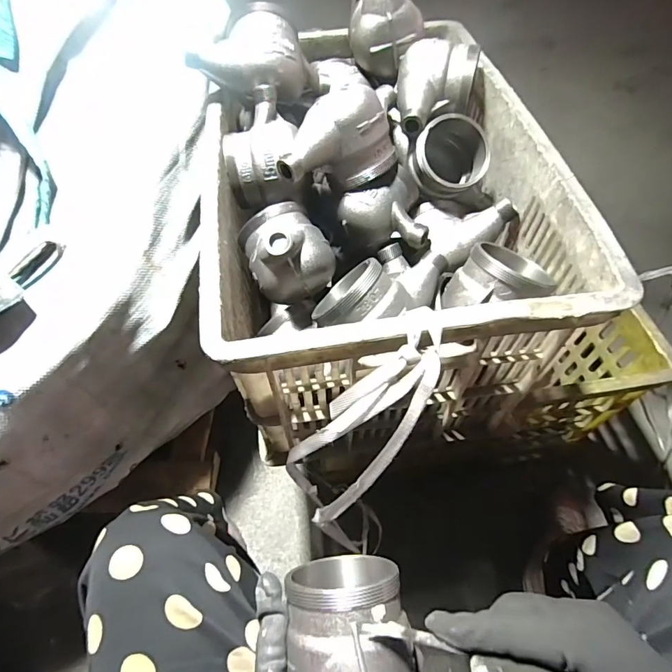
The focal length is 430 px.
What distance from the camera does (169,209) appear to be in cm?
49.0

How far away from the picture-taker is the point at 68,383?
17.06 inches

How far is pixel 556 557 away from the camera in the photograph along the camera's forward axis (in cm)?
59.3

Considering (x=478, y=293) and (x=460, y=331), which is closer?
(x=460, y=331)

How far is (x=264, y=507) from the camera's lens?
2.571 feet

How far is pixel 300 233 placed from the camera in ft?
1.323

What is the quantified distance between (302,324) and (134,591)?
0.260m

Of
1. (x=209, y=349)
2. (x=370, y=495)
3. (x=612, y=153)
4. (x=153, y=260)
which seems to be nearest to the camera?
(x=209, y=349)

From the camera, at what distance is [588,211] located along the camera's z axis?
0.364 meters

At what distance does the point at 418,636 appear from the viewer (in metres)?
0.257

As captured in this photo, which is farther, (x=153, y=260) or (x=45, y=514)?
(x=45, y=514)

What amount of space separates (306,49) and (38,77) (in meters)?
0.324

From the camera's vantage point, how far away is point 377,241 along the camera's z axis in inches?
18.29

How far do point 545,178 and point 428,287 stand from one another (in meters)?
0.151

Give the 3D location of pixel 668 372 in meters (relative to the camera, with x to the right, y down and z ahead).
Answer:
(0.443, 0.049, 0.586)

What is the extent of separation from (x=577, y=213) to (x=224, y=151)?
0.334m

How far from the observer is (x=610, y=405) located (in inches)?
25.52

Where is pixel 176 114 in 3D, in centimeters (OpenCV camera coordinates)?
(-23.8, -33.1, 63.5)

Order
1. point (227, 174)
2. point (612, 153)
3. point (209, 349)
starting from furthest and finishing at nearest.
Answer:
point (612, 153) > point (227, 174) > point (209, 349)

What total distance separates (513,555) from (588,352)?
0.372m

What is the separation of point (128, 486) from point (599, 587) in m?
0.666

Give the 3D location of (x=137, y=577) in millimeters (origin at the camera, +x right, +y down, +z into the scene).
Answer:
(-155, 188, 329)

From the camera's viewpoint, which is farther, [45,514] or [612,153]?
[612,153]
